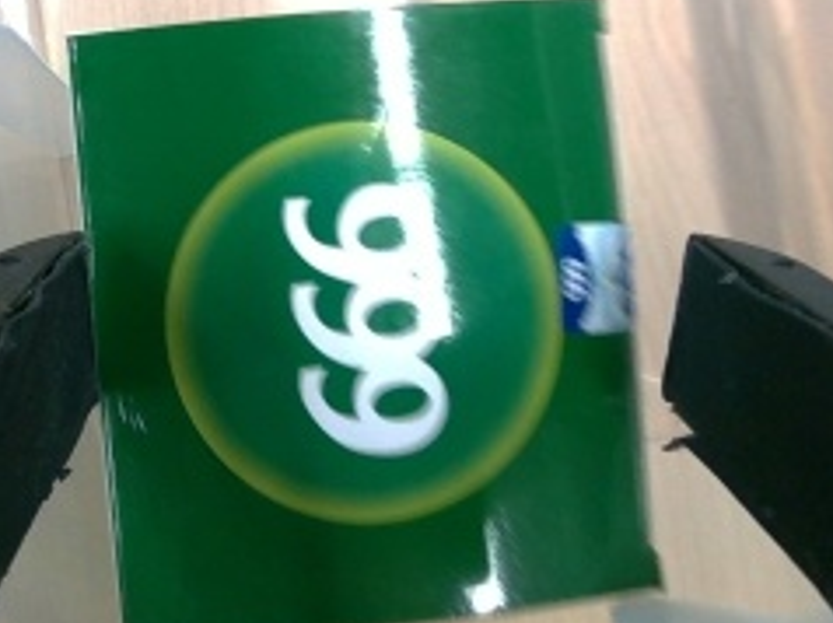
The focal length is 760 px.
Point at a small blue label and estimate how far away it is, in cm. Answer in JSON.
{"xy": [596, 288], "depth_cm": 10.7}
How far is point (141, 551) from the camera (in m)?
0.103
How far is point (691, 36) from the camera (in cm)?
19.7
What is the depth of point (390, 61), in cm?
10.6
